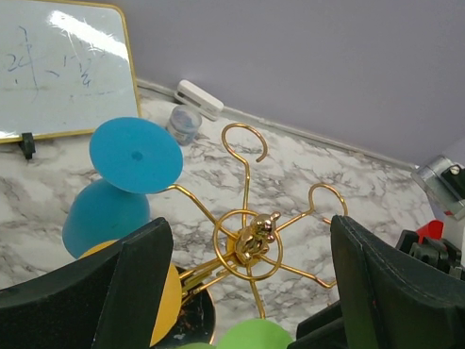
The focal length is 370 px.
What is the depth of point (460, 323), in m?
0.052
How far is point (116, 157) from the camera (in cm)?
29.0
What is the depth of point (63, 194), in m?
0.557
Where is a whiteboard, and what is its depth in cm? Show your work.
Position in the image: (48, 64)
Edges: (51, 0), (51, 136)
Apparent size = 136 - 0 = 136 px
True size: about 21.0 cm
Depth = focal length * true size / apparent size = 370 * 21.0 / 136 = 57.1 cm
